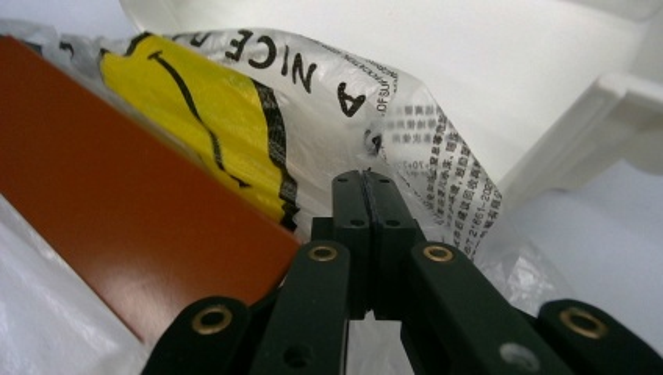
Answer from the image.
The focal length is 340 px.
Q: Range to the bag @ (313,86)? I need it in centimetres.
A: The depth is 12.7 cm.
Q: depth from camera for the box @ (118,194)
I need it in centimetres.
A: 11.9 cm, roughly.
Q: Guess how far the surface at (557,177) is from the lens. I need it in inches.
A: Looks like 5.1 in.
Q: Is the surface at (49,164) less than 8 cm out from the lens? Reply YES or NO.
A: NO
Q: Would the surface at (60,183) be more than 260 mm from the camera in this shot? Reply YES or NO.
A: NO
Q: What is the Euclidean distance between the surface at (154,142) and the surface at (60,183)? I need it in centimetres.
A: Approximately 3.5 cm.
